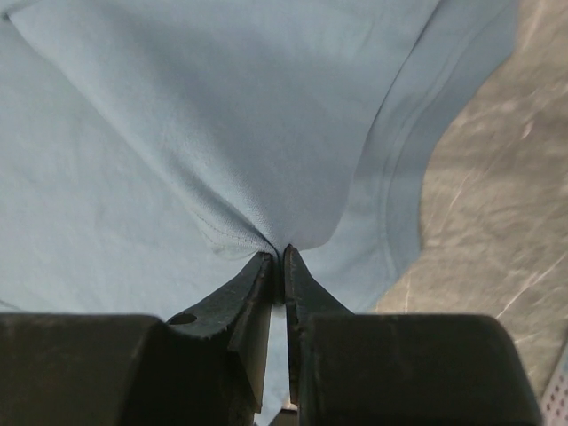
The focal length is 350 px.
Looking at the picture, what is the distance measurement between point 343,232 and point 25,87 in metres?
0.253

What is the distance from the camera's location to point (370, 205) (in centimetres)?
25.2

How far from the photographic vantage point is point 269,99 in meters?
0.226

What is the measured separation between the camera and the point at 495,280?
26.3cm

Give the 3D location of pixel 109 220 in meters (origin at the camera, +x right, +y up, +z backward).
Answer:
(-0.147, -0.008, -0.281)

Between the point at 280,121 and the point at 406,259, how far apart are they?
139 mm

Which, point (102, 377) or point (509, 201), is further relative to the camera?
point (509, 201)

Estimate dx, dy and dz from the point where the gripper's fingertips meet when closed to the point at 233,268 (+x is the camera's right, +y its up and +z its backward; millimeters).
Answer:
(-41, -28, -136)

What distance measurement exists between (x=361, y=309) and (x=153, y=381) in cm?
27.2

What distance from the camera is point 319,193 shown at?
230 millimetres

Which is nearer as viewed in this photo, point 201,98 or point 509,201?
point 201,98

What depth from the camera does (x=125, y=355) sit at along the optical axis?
3.1 centimetres

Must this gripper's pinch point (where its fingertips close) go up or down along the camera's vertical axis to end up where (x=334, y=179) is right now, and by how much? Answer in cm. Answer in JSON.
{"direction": "up", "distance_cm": 4.0}

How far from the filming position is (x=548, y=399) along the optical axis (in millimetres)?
284

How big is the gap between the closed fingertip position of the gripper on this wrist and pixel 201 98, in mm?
120

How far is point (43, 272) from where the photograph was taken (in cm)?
31.0

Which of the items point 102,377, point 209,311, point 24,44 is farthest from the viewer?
point 24,44

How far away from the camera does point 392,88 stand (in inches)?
8.72

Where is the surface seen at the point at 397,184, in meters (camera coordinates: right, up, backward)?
(0.074, 0.019, -0.244)

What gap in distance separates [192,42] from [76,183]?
0.146m

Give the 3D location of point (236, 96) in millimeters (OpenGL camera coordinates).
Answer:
(-35, 74, -223)

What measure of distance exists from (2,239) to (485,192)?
0.392 meters

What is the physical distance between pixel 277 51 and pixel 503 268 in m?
0.225

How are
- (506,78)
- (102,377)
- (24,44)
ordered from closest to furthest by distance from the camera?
(102,377)
(506,78)
(24,44)

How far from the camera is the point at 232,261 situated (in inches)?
11.11

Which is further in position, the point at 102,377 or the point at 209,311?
the point at 209,311

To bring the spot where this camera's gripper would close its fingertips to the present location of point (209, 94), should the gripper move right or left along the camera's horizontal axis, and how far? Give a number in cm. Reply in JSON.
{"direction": "left", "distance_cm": 4.6}
